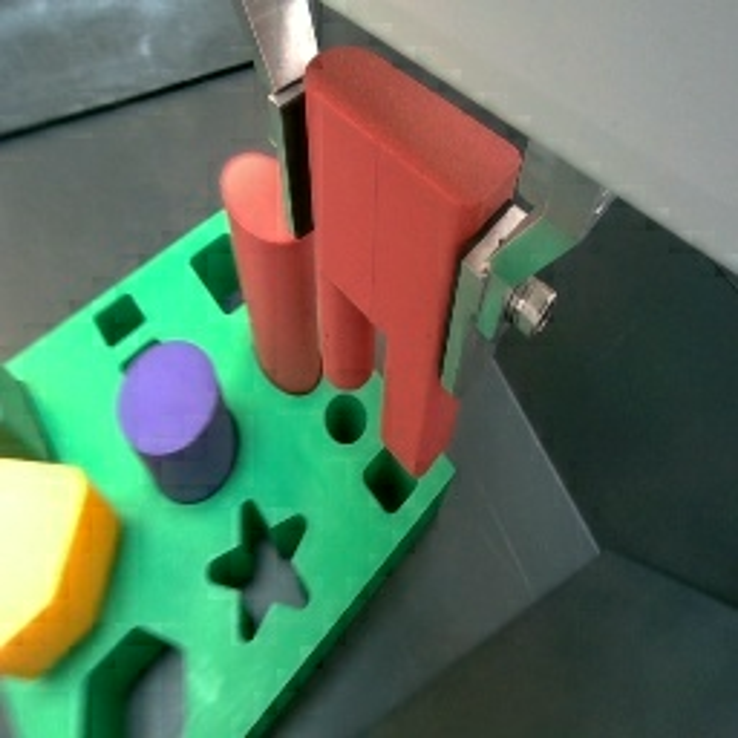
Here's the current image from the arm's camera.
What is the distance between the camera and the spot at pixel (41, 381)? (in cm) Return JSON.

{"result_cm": 28.2}

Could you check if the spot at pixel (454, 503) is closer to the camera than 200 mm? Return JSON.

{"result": false}

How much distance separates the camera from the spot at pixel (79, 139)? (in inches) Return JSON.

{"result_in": 17.7}

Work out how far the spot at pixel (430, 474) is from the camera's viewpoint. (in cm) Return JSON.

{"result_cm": 26.6}

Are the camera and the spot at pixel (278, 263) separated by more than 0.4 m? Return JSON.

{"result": false}

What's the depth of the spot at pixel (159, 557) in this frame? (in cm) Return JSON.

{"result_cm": 24.1}

